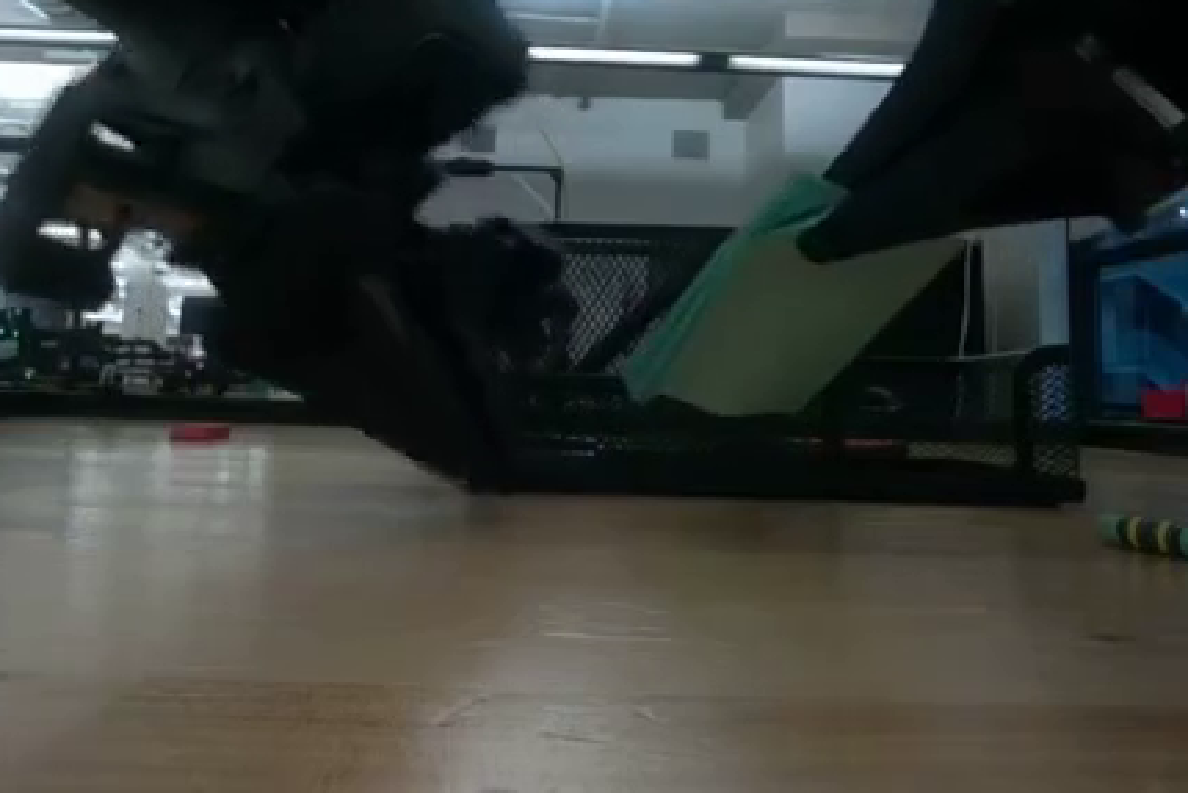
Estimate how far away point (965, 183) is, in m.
0.22
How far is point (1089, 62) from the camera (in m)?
0.21
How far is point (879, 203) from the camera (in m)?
0.23
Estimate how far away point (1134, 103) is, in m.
0.20
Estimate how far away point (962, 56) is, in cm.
21.6
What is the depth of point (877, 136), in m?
0.23
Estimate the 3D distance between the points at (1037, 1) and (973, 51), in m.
0.02
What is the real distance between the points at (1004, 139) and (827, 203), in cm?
4.4
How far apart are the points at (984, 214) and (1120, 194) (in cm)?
3.4
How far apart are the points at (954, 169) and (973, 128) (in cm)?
1.1
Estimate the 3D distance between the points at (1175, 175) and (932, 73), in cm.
5.7
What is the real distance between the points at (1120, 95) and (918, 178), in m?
0.04
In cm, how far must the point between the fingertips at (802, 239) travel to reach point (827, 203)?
1.3
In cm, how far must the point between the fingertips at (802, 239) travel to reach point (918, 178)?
3.5
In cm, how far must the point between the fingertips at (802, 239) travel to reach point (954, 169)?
4.3
